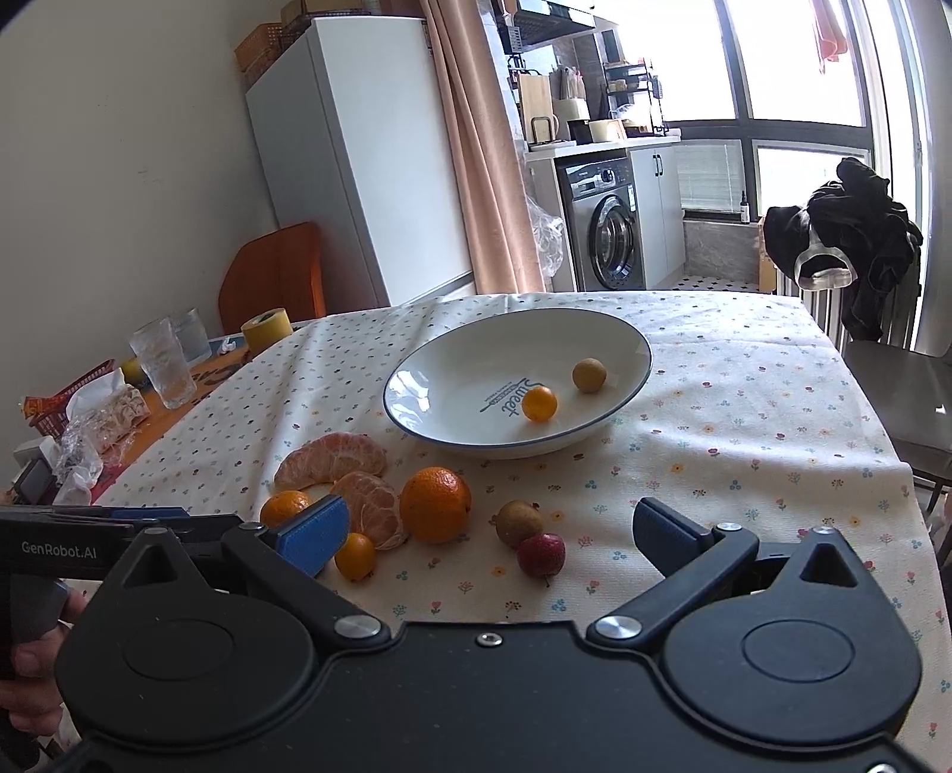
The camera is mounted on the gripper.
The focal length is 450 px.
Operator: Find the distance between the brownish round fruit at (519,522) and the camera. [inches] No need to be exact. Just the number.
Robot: 9
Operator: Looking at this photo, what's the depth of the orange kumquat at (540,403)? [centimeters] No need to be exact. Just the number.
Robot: 31
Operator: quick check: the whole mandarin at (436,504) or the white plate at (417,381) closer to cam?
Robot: whole mandarin
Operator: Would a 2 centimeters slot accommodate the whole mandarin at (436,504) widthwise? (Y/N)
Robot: N
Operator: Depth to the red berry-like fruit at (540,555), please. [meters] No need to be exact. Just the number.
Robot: 0.21
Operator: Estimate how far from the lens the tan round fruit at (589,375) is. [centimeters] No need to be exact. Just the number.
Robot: 33
